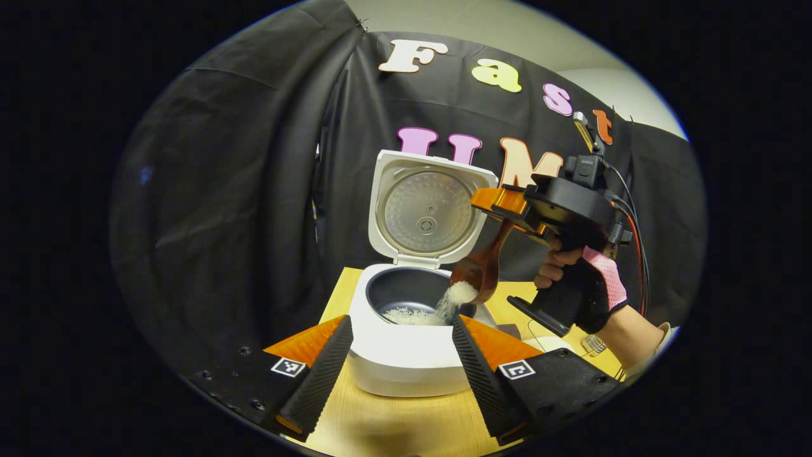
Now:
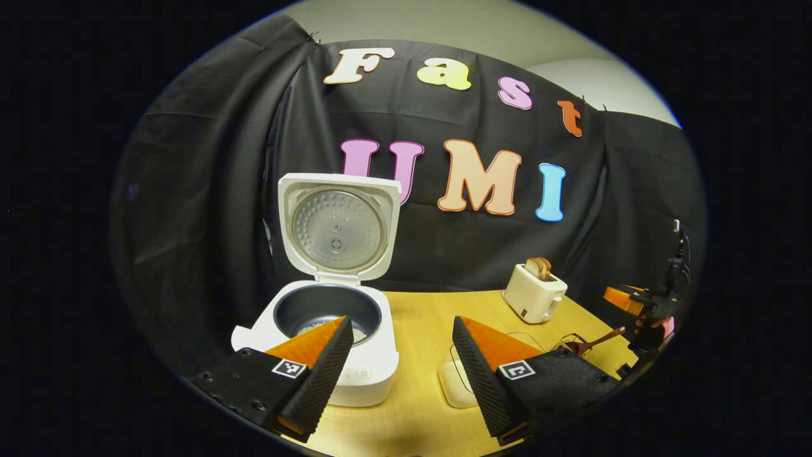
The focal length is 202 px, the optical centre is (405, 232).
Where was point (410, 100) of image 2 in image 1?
[467, 96]
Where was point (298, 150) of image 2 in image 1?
[356, 132]
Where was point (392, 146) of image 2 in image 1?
[451, 138]
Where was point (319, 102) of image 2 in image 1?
[374, 88]
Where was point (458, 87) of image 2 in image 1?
[510, 89]
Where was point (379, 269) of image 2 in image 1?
[460, 253]
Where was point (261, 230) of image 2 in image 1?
[310, 212]
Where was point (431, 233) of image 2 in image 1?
hidden
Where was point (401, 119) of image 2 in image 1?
[460, 113]
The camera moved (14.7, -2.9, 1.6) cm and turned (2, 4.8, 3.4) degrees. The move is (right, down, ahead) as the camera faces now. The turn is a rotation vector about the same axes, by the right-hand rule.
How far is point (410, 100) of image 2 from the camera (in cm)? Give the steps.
Same point in image 1: (467, 96)
Lens distortion: too large to triangulate
Depth by eye ~ 64.9 cm
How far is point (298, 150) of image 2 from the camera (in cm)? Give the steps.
Same point in image 1: (356, 132)
Lens distortion: too large to triangulate
Depth by eye ~ 63.0 cm
